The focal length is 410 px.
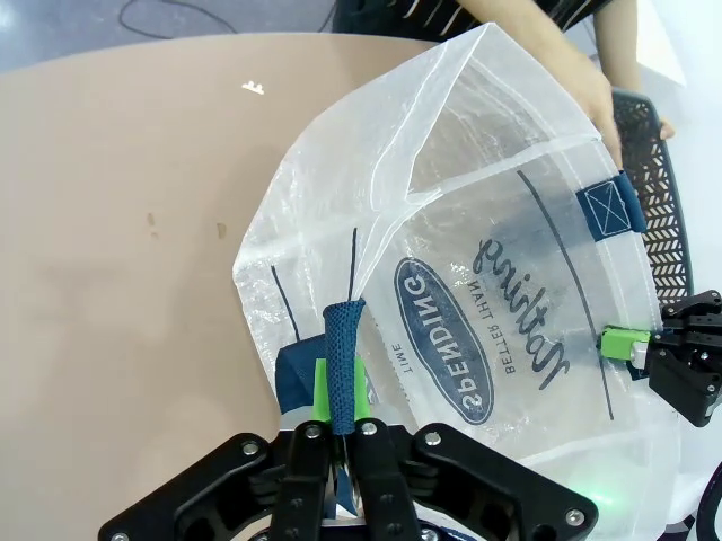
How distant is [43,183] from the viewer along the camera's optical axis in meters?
0.27

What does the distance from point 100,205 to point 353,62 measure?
0.29 m

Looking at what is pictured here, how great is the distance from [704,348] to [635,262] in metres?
0.08

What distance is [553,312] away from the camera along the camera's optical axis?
0.901 feet

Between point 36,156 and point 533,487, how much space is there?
1.285 feet

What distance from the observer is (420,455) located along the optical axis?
0.10 metres

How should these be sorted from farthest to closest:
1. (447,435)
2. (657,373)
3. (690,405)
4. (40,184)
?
(40,184), (657,373), (690,405), (447,435)

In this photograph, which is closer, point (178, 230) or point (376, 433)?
point (376, 433)

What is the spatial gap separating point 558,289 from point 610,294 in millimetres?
39

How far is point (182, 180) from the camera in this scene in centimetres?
31.9

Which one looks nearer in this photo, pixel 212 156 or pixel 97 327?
pixel 97 327

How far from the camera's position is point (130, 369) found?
29.1cm

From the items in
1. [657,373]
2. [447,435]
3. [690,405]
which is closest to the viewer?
[447,435]

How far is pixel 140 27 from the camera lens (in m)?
1.10

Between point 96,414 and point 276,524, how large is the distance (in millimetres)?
286

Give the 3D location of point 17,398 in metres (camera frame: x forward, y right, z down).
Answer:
(0.246, -0.275, 0.098)

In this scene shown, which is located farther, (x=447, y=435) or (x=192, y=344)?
(x=192, y=344)

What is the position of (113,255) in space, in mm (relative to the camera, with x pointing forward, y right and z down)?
(292, -192, -19)

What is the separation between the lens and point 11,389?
0.24 meters

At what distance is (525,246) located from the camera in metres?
0.27

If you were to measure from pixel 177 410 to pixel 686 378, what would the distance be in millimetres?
373

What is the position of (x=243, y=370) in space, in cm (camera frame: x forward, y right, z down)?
(33.0, -9.2, 7.6)

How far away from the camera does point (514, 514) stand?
0.08 metres
